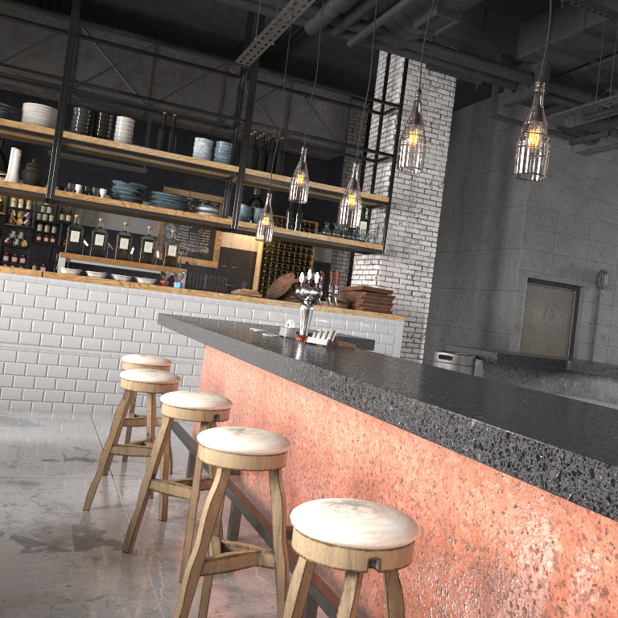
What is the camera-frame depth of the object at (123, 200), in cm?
778.8
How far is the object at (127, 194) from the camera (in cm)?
779.1
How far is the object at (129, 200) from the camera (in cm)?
778.7
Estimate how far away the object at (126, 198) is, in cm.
779.1
